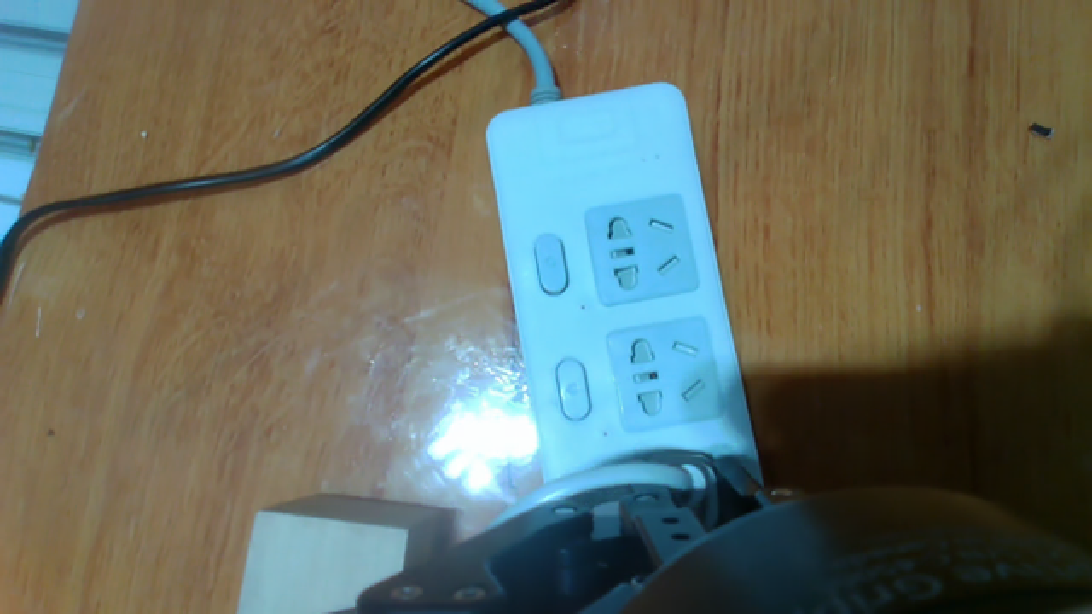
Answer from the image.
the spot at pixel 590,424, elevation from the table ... 3 centimeters.
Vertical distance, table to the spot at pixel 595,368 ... 3 centimeters.
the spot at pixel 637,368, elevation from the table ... 3 centimeters.
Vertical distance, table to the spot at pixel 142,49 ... 0 centimeters.
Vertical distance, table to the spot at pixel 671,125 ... 3 centimeters.
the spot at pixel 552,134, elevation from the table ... 3 centimeters.
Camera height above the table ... 29 centimeters.
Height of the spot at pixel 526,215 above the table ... 3 centimeters.
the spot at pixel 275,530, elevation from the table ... 5 centimeters.
